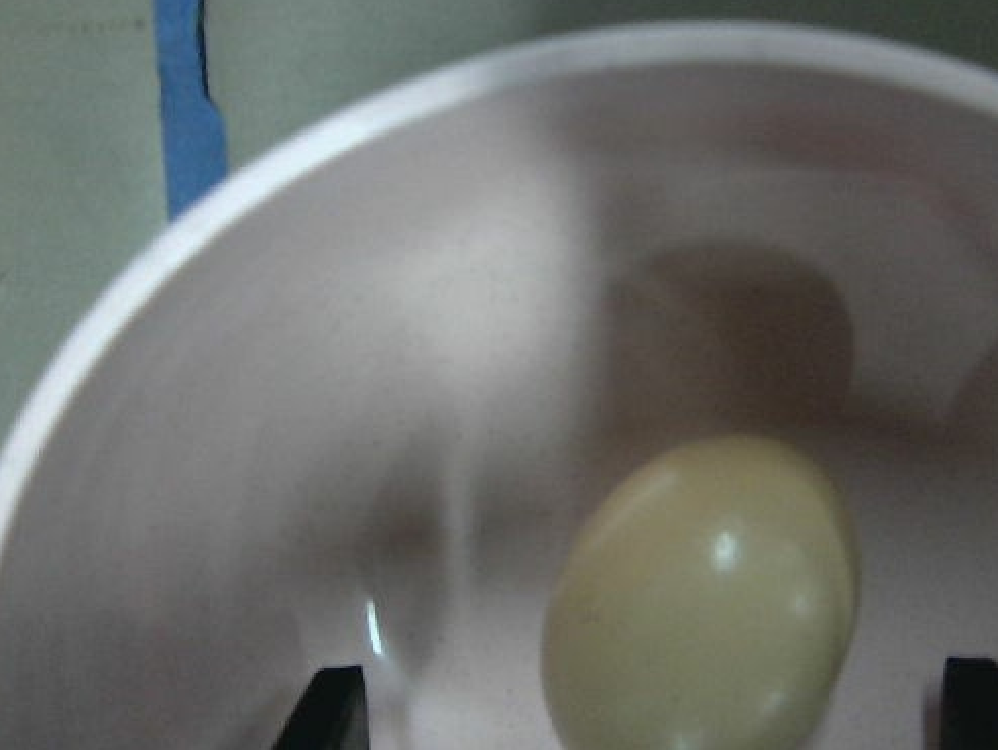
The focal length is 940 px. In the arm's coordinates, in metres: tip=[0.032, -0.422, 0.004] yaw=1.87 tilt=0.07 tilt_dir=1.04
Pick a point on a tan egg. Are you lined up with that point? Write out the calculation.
Tan egg: pixel (701, 612)
Spot straight below the gripper: (647, 688)
Gap right in the image ≈ 0.005 m
Gap up in the image ≈ 0.024 m
Image right, in the arm's axes = (cos(yaw), sin(yaw)) = (cos(1.87), sin(1.87)) = (-0.295, 0.956)
Image up, in the arm's axes = (-sin(yaw), cos(yaw)) = (-0.956, -0.295)
Move = gap right × image right + gap up × image up = 0.005 × (-0.295, 0.956) + 0.024 × (-0.956, -0.295) = (-0.024, -0.002) m
Target = tip + move = (0.032, -0.422) + (-0.024, -0.002) = (0.008, -0.424) m
Length of the move = √((-0.024)² + (-0.002)²) = 0.024 m
Lined up (within 0.02 m)? 0.024 ≥ 0.02, so no
